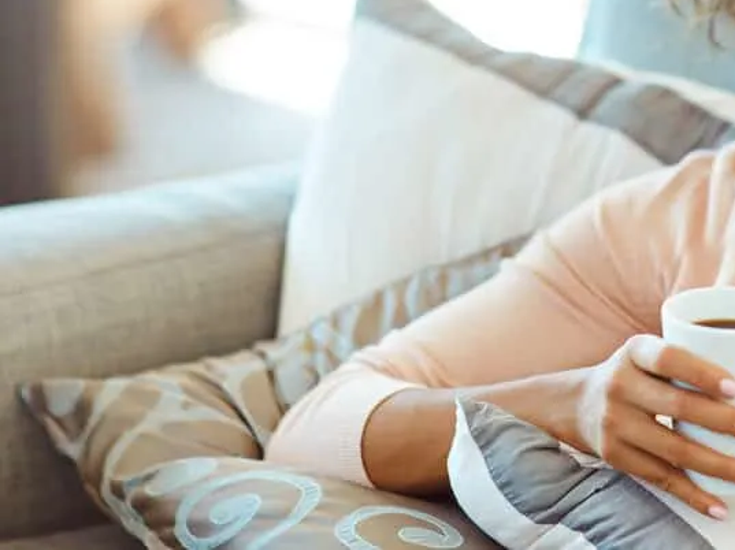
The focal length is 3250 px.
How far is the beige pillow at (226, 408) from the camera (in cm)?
196.4
